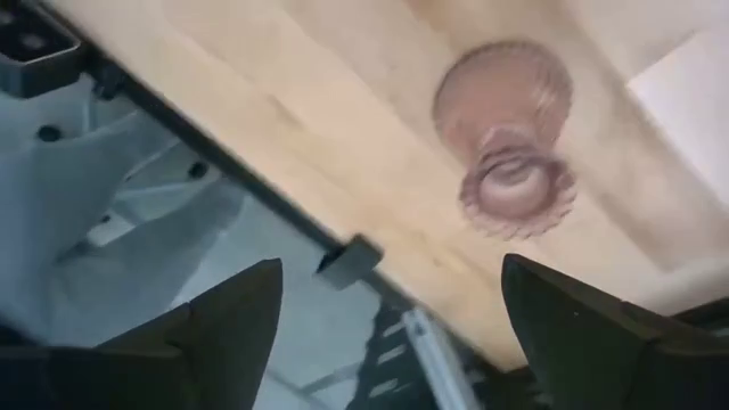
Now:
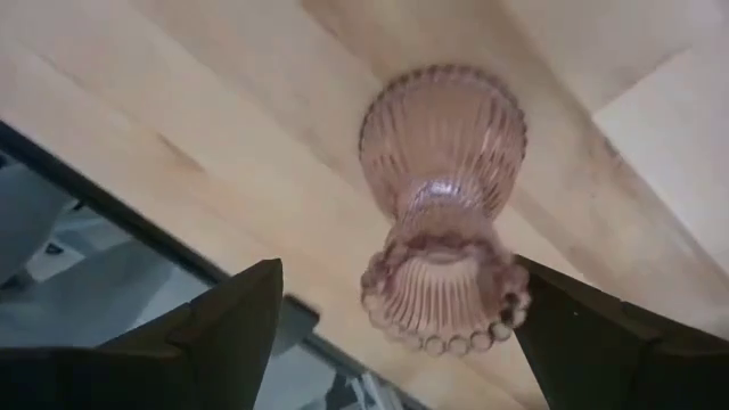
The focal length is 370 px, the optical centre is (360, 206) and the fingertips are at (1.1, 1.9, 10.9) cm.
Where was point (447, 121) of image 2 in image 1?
[510, 83]
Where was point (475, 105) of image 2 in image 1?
[534, 71]
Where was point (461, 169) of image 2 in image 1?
[521, 119]
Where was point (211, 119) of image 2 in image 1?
[316, 83]
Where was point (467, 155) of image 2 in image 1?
[526, 109]
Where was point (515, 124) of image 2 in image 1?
[564, 88]
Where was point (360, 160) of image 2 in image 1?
[435, 118]
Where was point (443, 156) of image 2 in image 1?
[507, 110]
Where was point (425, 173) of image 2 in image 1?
[491, 123]
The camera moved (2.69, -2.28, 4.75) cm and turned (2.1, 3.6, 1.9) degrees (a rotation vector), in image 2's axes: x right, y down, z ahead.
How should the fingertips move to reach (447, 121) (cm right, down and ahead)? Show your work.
Match in image 1: (510, 83)
Lens distortion: small
Corrected for the turn = (510, 83) rotated by (-2.1, -3.6, -1.9) degrees = (478, 96)
Parallax in x = 478 - 447 = 31 px
Pixels from centre = 478 - 360 = 118 px
Depth = (focal length * move right - pixels from centre * move ahead) / parallax = (370 * 2.69 - 118 * 4.75) / 31 = (995.3 - 560.5) / 31 = 434.8 / 31 = 14.0 cm
Right of the camera = (x - centre x) * depth / focal length = (447 - 360) * 14.0 / 370 = 3.3 cm
Down from the camera = (y - centre y) * depth / focal length = (121 - 206) * 14.0 / 370 = -3.2 cm
Offset = (right, down, depth) - fingertips = (3.3, -3.2, 14.0) - (1.1, 1.9, 10.9) = (2.2, -5.1, 3.1) cm
Between the fingers? no
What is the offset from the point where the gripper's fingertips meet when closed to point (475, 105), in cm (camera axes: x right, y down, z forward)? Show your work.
Match in image 1: (534, 71)
Lens distortion: small
Corrected for the turn = (534, 71) rotated by (-2.1, -3.6, -1.9) degrees = (500, 84)
Parallax in x = 500 - 475 = 25 px
Pixels from centre = 500 - 360 = 140 px
Depth = (focal length * move right - pixels from centre * move ahead) / parallax = (370 * 2.69 - 140 * 4.75) / 25 = (995.3 - 665) / 25 = 330.3 / 25 = 13.2 cm
Right of the camera = (x - centre x) * depth / focal length = (475 - 360) * 13.2 / 370 = 4.1 cm
Down from the camera = (y - centre y) * depth / focal length = (105 - 206) * 13.2 / 370 = -3.6 cm
Offset = (right, down, depth) - fingertips = (4.1, -3.6, 13.2) - (1.1, 1.9, 10.9) = (3.0, -5.5, 2.3) cm
Between the fingers? no
